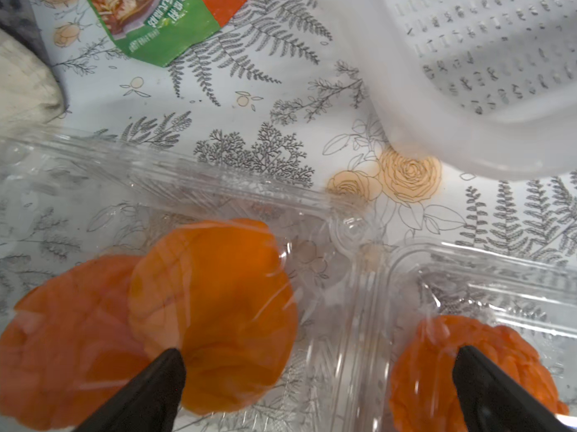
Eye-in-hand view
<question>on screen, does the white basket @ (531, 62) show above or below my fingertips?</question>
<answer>Above.</answer>
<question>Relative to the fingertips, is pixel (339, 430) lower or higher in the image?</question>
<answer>Lower.</answer>
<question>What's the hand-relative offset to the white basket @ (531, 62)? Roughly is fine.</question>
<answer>14 centimeters to the right, 8 centimeters up, 14 centimeters forward.</answer>
